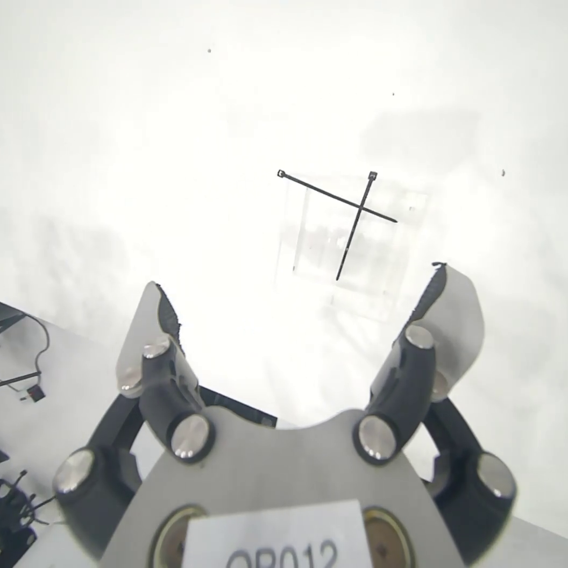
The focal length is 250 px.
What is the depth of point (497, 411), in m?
0.207
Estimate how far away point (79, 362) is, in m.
1.772
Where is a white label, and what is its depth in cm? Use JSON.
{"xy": [281, 538], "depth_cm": 4.3}
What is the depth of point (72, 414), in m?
2.053
